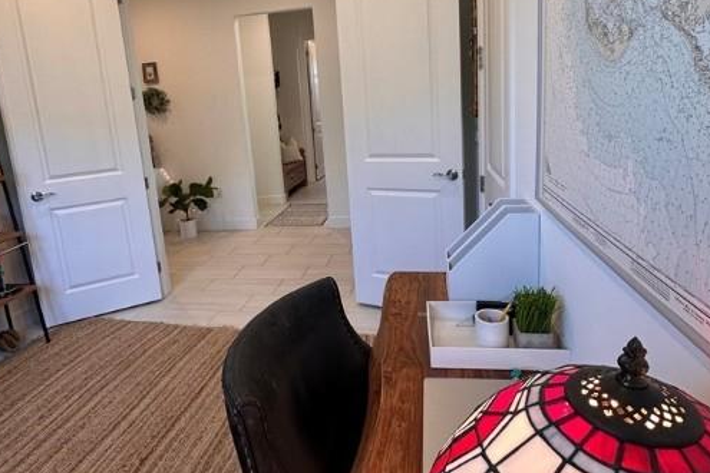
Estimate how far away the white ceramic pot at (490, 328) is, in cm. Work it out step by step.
Edges: (491, 308), (491, 348)
Actual span ≈ 8.8 cm
Apparent span = 348 - 308 = 40 px
Focal length ≈ 470 px
Depth = focal length * actual span / apparent span = 470 * 8.8 / 40 = 103.4 cm
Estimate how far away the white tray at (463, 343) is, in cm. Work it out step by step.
Edges: (428, 348), (569, 352)
Actual span ≈ 29.8 cm
Apparent span = sqrt((569 - 428)^2 + (352 - 348)^2) = 141 px
Depth = focal length * actual span / apparent span = 470 * 29.8 / 141 = 99.3 cm
